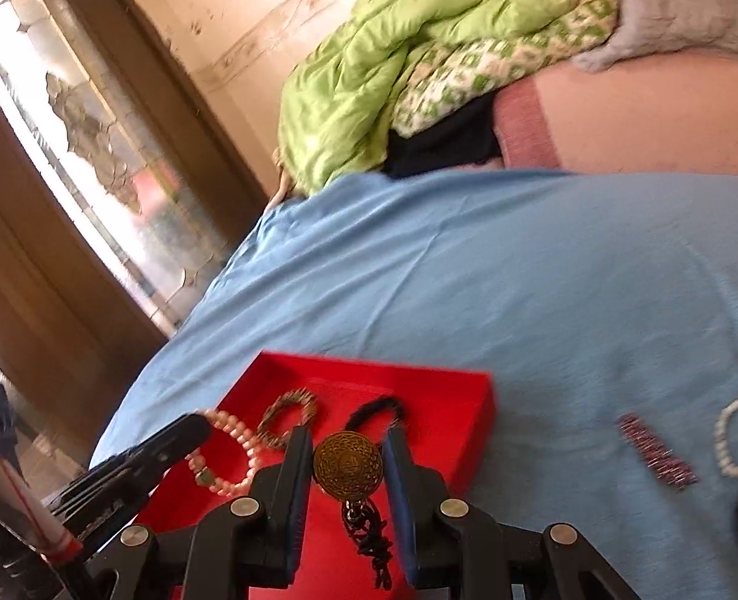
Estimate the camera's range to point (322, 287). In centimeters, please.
47.3
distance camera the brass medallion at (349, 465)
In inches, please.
4.2
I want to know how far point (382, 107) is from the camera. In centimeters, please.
66.0
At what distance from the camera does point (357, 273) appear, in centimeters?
47.4
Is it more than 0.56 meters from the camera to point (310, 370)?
No
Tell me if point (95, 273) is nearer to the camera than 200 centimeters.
Yes
